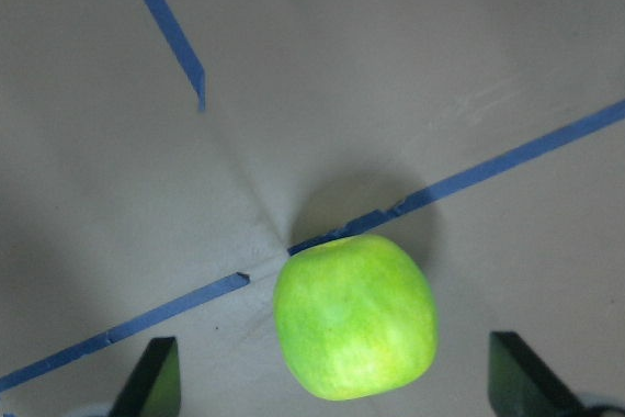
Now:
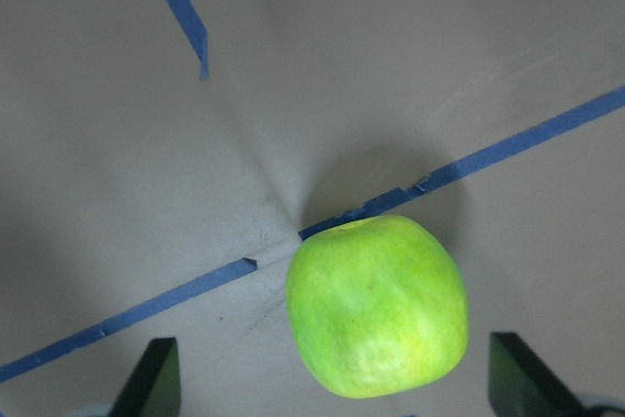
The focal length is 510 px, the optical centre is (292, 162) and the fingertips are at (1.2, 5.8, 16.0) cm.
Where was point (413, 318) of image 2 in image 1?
[384, 328]
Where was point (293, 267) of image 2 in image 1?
[279, 281]
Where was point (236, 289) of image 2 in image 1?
[230, 301]
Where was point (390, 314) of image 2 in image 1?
[363, 324]
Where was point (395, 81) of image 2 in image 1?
[373, 115]
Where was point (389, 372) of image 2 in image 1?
[362, 376]
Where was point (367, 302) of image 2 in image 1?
[342, 313]
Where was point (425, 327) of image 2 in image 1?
[394, 336]
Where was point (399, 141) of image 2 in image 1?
[378, 167]
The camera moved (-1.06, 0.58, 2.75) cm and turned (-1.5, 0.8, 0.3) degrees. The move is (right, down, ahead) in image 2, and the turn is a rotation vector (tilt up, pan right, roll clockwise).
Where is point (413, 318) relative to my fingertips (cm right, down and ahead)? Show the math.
In image 1: (384, 328)
Lens distortion: small
Corrected for the turn = (384, 328) rotated by (1.5, -0.8, -0.3) degrees = (377, 313)
Disparity in x = 377 - 413 = -36 px
Pixels from centre = 377 - 292 = 85 px
Depth = (focal length * move right - pixels from centre * move ahead) / disparity = (510 * (-1.06) - 85 * 2.75) / (-36) = (-540.6 - 233.75) / (-36) = -774.35 / (-36) = 21.5 cm
Right of the camera = (x - centre x) * depth / focal length = (413 - 292) * 21.5 / 510 = 5.1 cm
Down from the camera = (y - centre y) * depth / focal length = (318 - 162) * 21.5 / 510 = 6.6 cm
From the fingertips = (right, down, depth) - fingertips = (5.1, 6.6, 21.5) - (1.2, 5.8, 16.0) = (3.9, 0.8, 5.5) cm
Between the fingers? no
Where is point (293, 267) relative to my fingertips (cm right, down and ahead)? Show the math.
In image 1: (279, 281)
Lens distortion: small
Corrected for the turn = (279, 281) rotated by (1.5, -0.8, -0.3) degrees = (273, 267)
Disparity in x = 273 - 293 = -20 px
Pixels from centre = 273 - 292 = -19 px
Depth = (focal length * move right - pixels from centre * move ahead) / disparity = (510 * (-1.06) - (-19) * 2.75) / (-20) = (-540.6 - (-52.25)) / (-20) = -488.35 / (-20) = 24.4 cm
Right of the camera = (x - centre x) * depth / focal length = (293 - 292) * 24.4 / 510 = 0.0 cm
Down from the camera = (y - centre y) * depth / focal length = (267 - 162) * 24.4 / 510 = 5.0 cm
From the fingertips = (right, down, depth) - fingertips = (0.0, 5.0, 24.4) - (1.2, 5.8, 16.0) = (-1.2, -0.8, 8.4) cm
Between the fingers? no
